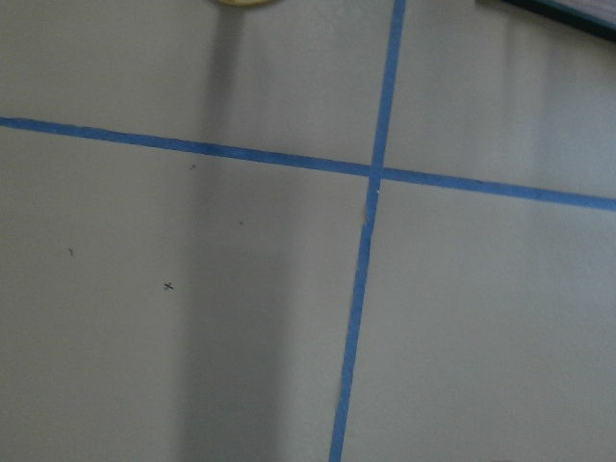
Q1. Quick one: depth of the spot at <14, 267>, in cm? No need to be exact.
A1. 40 centimeters.

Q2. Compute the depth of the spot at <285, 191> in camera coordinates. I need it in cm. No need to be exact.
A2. Estimated at 39 centimeters.

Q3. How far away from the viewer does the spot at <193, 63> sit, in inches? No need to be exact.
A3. Looks like 15 inches.

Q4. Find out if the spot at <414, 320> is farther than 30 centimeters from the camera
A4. Yes.

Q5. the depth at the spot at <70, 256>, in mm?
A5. Approximately 396 millimeters.

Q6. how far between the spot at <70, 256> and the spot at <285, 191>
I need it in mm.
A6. Around 200 millimeters, point to point.

